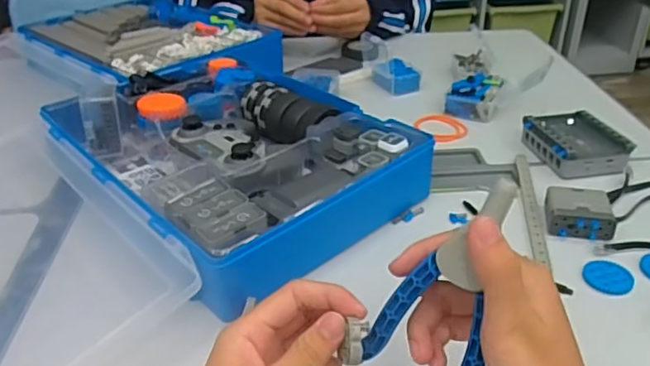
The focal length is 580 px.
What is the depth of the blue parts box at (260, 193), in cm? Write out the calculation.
Edges: (54, 164), (432, 164)
Physical span ≈ 39.8 cm
Apparent span = 432 − 54 = 378 px
Depth = focal length × physical span ÷ apparent span = 580 × 39.8 ÷ 378 = 61.1 cm
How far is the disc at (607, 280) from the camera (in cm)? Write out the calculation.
Edges: (582, 267), (633, 288)
Physical span ≈ 4.6 cm
Apparent span = √((633 − 582)² + (288 − 267)²) = 55 px
Depth = focal length × physical span ÷ apparent span = 580 × 4.6 ÷ 55 = 48.5 cm
